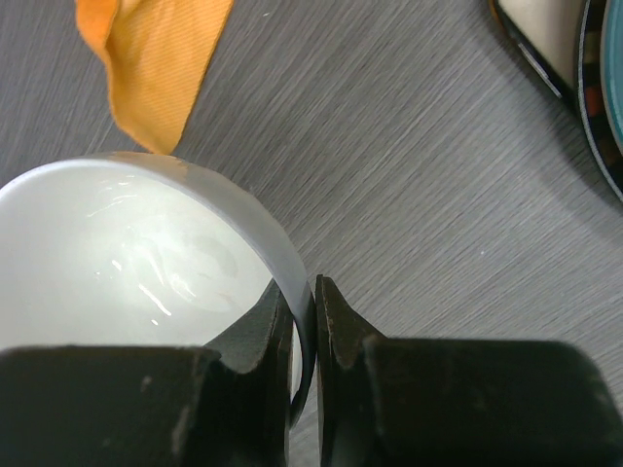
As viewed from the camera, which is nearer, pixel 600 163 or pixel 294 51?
pixel 600 163

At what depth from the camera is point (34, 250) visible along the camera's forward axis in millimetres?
135

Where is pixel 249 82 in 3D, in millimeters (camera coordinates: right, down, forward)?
(-38, -93, 230)

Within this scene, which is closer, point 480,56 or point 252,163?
point 480,56

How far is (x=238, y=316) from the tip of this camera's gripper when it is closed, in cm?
3.7

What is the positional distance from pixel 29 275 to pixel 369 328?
126mm

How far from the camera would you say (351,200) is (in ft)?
0.768

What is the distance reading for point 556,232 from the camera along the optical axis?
0.205 meters

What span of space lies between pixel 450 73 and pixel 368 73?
4.3 cm

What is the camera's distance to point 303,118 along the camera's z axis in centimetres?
22.7

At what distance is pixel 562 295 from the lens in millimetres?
214

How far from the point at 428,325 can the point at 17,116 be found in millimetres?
341

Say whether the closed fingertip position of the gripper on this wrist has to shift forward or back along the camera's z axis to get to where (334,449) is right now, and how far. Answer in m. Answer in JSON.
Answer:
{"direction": "back", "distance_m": 0.078}

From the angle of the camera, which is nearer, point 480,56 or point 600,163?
point 600,163

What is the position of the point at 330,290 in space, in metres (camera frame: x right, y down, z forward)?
(0.006, 0.017, 0.122)

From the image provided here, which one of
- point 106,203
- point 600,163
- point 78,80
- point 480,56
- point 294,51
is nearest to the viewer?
point 106,203

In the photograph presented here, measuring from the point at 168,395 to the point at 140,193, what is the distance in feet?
0.395

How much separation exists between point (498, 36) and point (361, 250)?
0.136 meters

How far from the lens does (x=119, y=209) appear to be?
14.0 centimetres

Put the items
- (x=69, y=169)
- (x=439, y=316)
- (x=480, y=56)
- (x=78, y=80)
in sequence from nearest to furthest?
1. (x=69, y=169)
2. (x=480, y=56)
3. (x=439, y=316)
4. (x=78, y=80)

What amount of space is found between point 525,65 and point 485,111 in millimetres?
27

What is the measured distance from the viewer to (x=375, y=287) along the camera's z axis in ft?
0.811

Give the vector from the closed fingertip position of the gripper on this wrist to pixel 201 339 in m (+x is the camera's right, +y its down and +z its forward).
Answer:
(-0.046, 0.028, 0.020)

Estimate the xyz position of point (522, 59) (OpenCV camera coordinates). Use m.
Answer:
(0.103, -0.086, 0.185)

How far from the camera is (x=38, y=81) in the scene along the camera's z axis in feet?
0.905

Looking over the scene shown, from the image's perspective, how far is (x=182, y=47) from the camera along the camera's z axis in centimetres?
23.2

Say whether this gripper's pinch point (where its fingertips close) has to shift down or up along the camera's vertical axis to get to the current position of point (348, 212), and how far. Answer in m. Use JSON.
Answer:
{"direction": "up", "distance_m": 0.032}
